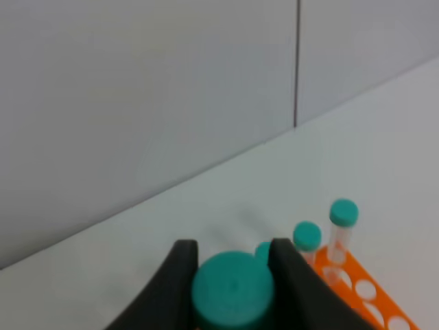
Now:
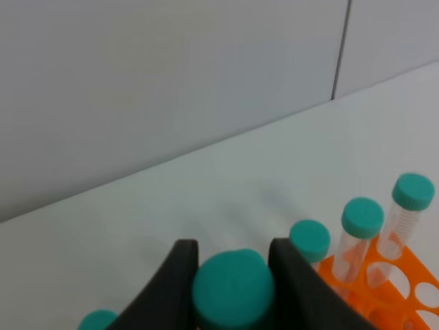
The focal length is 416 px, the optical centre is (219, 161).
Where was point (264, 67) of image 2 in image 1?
[232, 107]
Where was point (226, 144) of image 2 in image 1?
[204, 172]
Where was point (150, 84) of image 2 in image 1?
[137, 131]
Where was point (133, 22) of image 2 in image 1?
[120, 85]
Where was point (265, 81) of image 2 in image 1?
[233, 117]
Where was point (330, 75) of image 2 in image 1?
[290, 107]
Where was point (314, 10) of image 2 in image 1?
[270, 58]
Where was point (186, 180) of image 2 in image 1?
[172, 207]
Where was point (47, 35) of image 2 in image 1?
[52, 103]
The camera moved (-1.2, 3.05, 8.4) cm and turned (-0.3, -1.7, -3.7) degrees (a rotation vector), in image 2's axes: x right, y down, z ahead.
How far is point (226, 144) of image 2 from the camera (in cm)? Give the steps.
Same point in image 1: (204, 172)
Lens distortion: small
Without the rotation = (204, 172) rotated by (0.3, 1.7, 3.7) degrees = (216, 169)
Shift in y = 169 - 144 = 25 px
Pixels from centre = 169 - 161 = 8 px
Depth = (focal length * move down - pixels from centre * move ahead) / shift = (416 * 3.05 - 8 * 8.4) / 25 = (1268.8 - 67.2) / 25 = 1201.6 / 25 = 48.1 cm
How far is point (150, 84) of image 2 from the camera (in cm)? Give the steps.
Same point in image 1: (137, 131)
Lens distortion: small
Without the rotation = (137, 131) rotated by (0.3, 1.7, 3.7) degrees = (152, 124)
Shift in y = 124 - 84 = 40 px
Pixels from centre = 124 - 161 = -37 px
Depth = (focal length * move down - pixels from centre * move ahead) / shift = (416 * 3.05 - (-37) * 8.4) / 40 = (1268.8 - (-310.8)) / 40 = 1579.6 / 40 = 39.5 cm
